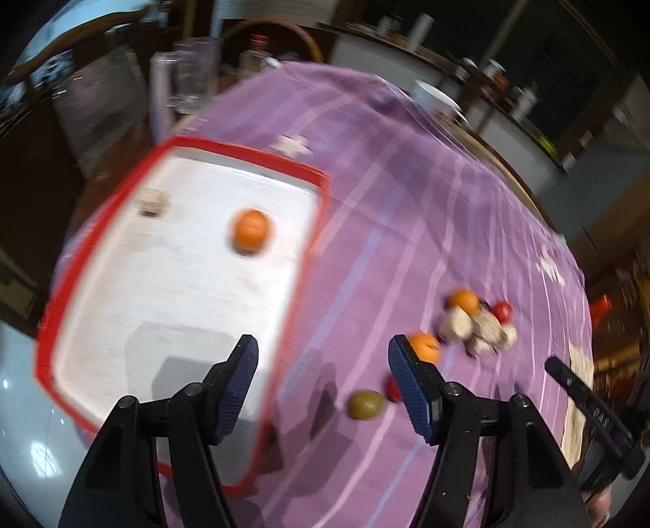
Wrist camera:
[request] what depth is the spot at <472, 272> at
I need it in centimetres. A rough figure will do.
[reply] 29
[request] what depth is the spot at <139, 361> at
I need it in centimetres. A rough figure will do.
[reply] 15
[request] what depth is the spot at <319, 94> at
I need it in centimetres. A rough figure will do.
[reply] 34
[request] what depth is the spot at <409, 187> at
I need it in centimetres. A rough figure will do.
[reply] 33
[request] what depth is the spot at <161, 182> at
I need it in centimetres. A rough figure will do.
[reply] 23
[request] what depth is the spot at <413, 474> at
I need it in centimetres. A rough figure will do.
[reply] 16
